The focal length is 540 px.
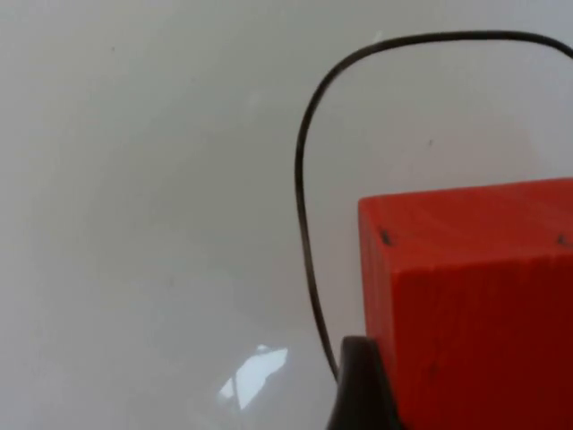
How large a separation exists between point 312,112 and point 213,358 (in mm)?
67

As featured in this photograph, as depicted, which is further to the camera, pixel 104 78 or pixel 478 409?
pixel 104 78

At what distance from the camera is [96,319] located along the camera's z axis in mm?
139

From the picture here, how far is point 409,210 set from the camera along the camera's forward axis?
11.4 cm

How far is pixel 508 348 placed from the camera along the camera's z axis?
0.270 feet

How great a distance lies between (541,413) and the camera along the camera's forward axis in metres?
0.084

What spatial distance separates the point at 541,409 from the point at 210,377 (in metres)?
0.083

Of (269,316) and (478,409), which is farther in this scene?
(269,316)

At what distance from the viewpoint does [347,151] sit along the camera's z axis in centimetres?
13.2

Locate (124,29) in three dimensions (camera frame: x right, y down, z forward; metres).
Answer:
(-0.037, -0.046, 0.126)

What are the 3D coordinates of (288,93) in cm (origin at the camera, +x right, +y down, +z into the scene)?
(0.1, -3.2, 12.9)

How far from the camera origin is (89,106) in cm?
12.9

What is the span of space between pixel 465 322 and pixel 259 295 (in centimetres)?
6.6

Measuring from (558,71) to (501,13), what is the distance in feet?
0.063

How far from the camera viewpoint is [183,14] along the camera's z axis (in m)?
0.126

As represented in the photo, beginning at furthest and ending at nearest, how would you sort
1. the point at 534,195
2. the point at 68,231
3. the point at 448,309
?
the point at 68,231 > the point at 534,195 > the point at 448,309

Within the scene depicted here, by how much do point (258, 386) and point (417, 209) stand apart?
0.064 meters

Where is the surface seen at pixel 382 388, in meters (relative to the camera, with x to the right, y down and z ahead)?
(0.017, 0.027, 0.094)

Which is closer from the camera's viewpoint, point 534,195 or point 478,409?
point 478,409

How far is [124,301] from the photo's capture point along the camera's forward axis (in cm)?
13.8

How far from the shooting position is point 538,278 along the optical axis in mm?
80

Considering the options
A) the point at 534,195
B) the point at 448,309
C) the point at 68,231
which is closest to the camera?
the point at 448,309
